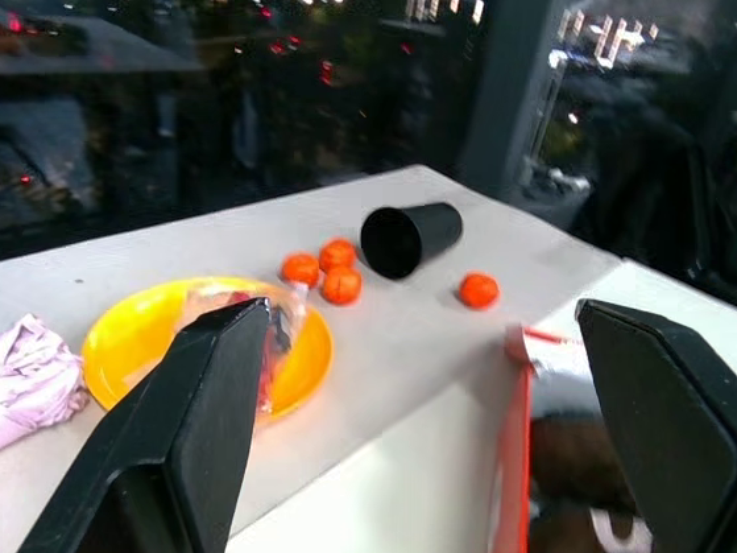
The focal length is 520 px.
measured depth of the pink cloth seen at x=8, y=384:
33.7 centimetres
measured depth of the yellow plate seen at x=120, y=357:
40.4 centimetres
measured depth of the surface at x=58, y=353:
36.8 centimetres
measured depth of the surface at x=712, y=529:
6.4 centimetres
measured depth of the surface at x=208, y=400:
7.2 centimetres
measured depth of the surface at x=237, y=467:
8.3 centimetres
